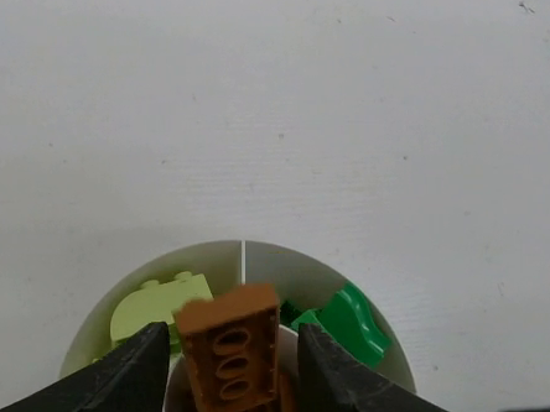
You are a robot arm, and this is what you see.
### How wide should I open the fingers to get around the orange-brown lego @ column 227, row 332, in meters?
about 0.028 meters

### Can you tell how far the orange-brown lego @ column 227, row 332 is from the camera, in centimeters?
about 14.0 centimeters

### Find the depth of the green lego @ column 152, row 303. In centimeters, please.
about 20.6 centimeters

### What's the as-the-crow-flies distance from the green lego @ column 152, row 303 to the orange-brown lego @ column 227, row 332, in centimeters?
about 7.4 centimeters

